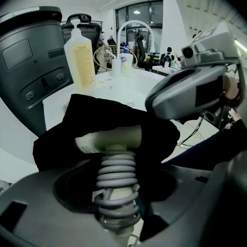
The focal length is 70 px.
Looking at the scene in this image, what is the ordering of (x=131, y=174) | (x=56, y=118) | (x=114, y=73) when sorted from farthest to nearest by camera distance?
(x=114, y=73) → (x=56, y=118) → (x=131, y=174)

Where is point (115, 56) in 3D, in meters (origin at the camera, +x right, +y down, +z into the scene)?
(-0.039, -0.391, 0.331)

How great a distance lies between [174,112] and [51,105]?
1.258 ft

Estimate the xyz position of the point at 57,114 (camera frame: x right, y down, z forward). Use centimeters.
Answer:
(-22.5, -3.3, 19.4)

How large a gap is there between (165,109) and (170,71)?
1160 millimetres

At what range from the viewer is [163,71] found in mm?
774

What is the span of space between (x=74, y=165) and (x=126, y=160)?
0.055 meters

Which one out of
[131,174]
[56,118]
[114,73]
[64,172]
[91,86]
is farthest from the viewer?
[114,73]

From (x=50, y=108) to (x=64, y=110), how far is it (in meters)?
0.077

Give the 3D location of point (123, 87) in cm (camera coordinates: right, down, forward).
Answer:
(0.4, -24.0, 46.4)

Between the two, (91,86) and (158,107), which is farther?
(91,86)

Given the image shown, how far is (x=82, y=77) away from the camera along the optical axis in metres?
0.245

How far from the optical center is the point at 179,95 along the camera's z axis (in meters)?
0.051

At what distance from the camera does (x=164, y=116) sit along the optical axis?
0.209 ft

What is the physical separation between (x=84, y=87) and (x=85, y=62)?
109 millimetres

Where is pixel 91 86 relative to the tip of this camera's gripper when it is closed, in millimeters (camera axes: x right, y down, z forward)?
(-152, -234, 195)

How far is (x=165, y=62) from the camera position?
0.904 m

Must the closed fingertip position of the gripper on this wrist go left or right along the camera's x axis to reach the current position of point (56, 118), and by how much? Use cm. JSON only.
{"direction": "left", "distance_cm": 21.3}

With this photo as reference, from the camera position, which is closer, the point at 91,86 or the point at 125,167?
the point at 125,167

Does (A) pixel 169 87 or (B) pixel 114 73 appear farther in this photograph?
(B) pixel 114 73

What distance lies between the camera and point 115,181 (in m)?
0.062

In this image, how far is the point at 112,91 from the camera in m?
0.415

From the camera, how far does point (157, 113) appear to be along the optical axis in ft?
0.214

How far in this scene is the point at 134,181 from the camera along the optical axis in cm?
6.6

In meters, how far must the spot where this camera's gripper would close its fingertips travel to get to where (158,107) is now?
0.090

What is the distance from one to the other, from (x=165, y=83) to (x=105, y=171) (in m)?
0.125

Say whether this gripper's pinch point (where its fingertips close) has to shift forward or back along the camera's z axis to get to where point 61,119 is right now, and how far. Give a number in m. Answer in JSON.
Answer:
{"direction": "forward", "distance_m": 0.073}
